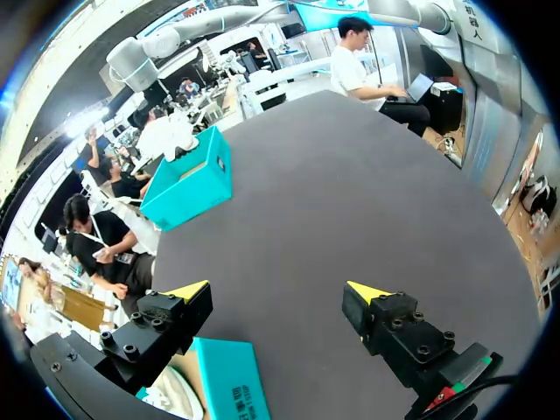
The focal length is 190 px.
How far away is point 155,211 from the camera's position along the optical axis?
509 mm

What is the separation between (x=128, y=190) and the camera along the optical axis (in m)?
1.50

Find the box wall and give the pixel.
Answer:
(218, 388)

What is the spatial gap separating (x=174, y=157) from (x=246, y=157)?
1.007 ft

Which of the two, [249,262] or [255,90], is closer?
[249,262]

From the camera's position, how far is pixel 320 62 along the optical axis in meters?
1.69

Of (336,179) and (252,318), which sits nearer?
(252,318)

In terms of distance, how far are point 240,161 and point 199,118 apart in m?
1.66

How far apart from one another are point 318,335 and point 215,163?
0.52 m

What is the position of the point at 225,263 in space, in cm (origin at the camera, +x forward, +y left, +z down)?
(41.6, 12.5, 11.7)

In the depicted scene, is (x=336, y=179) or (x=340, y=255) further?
(x=336, y=179)

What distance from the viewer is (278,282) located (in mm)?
345

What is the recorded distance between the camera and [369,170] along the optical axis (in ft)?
1.42

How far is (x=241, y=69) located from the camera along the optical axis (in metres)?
2.61

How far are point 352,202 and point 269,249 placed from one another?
0.21m

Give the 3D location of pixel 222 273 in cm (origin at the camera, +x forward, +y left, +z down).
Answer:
(40.2, 12.9, 13.7)

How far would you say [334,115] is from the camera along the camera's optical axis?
66.6cm

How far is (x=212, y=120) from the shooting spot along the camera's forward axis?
2.24 meters
